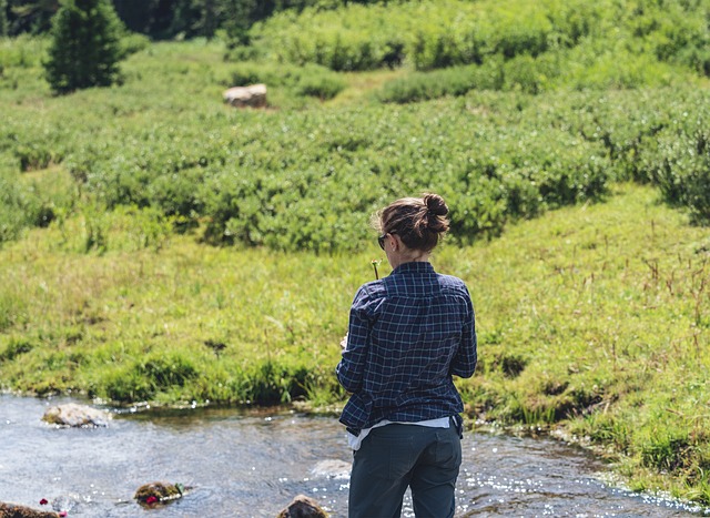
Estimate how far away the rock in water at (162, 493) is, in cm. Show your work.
Edges: (134, 496), (184, 488)
Physical size ≈ 37.3 cm
Size in the image = sqrt((184 - 134)^2 + (496 - 488)^2) = 51 px
Focal length ≈ 1900 px
Distance from the camera = focal length * physical size / size in the image = 1900 * 37.3 / 51 = 1389.6 cm
